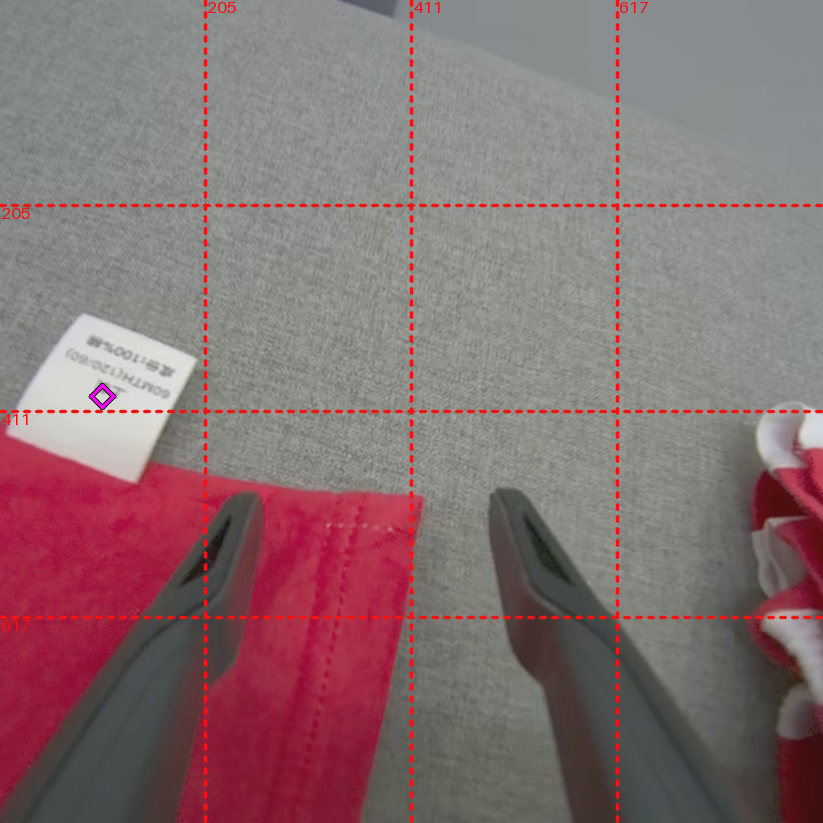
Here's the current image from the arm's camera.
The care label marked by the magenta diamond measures 3 centimeters across.
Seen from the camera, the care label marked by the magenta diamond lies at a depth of 11 centimeters.
